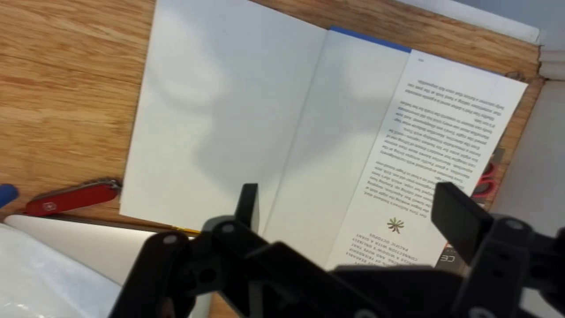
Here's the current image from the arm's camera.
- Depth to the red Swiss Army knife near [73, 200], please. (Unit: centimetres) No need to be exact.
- about 33 centimetres
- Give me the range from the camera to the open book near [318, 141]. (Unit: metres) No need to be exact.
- about 0.34 metres
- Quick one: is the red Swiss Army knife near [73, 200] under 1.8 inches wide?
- yes
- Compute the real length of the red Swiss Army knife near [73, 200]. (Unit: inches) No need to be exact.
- about 4 inches
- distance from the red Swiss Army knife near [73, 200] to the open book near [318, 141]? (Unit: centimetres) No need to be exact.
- about 26 centimetres
